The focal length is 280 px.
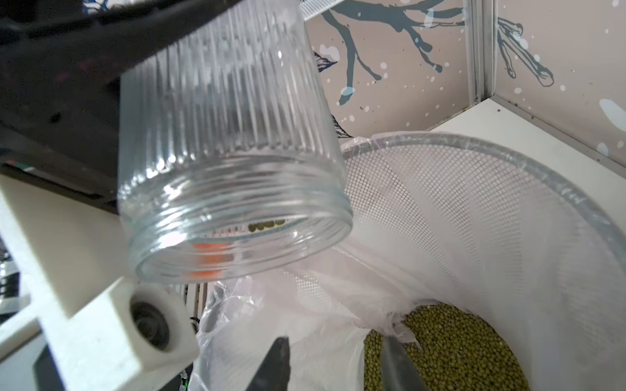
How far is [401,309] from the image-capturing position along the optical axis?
343 millimetres

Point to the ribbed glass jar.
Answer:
[227,113]

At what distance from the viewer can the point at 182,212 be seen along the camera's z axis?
83mm

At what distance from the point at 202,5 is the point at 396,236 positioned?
0.24m

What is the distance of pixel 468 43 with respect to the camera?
1.905ft

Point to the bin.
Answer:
(550, 234)

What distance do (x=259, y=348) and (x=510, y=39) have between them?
0.65 metres

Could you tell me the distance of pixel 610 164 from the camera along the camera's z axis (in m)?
0.42

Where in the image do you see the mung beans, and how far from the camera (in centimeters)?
(465, 359), 31.4 centimeters

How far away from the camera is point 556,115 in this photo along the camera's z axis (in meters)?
0.49

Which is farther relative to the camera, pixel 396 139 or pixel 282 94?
pixel 396 139

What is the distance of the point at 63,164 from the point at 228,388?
0.13m

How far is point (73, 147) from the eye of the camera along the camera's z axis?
98mm

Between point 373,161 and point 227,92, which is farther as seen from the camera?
point 373,161

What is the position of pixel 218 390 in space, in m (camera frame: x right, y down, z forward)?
(-0.048, 0.094, 0.153)

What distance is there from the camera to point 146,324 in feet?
0.32

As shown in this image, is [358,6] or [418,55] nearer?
[358,6]

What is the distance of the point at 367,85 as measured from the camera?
1.944 ft

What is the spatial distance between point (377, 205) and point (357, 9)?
1.345ft

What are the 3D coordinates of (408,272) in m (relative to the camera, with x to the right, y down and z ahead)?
(0.102, 0.076, 0.297)
